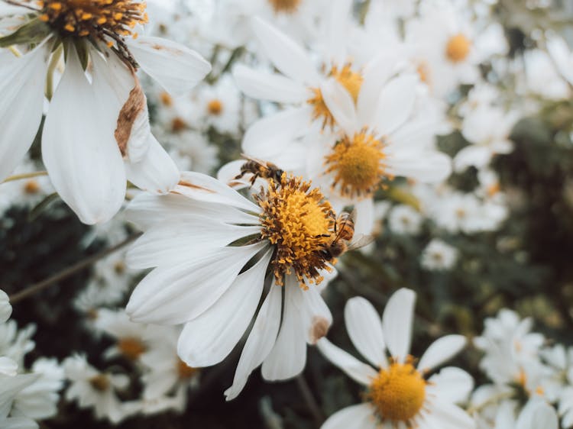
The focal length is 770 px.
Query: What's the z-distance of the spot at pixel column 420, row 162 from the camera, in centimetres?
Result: about 21.3 cm
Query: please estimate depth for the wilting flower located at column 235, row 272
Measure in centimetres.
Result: about 15.8 cm
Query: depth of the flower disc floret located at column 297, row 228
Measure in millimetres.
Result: about 167 mm
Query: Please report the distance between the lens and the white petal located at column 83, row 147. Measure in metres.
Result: about 0.142 m
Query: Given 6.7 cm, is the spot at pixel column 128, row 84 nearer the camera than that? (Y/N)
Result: N
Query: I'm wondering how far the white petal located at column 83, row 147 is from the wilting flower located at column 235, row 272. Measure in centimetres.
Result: about 3.9 cm
